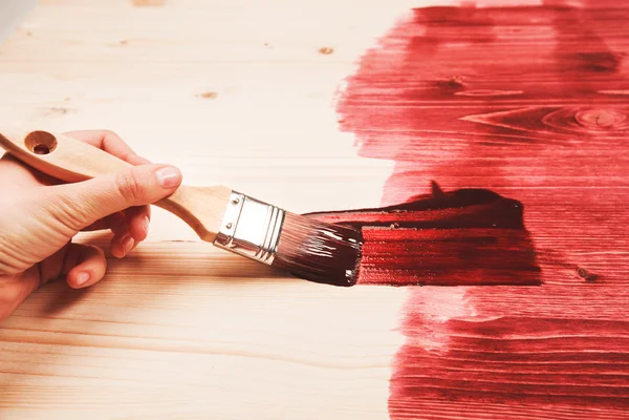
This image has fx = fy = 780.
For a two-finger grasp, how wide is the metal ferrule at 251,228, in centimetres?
3.5 centimetres
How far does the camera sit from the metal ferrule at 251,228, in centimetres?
39.8 centimetres
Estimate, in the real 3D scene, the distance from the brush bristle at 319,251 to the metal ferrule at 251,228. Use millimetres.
39 millimetres
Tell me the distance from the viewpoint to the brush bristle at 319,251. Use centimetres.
41.1 centimetres
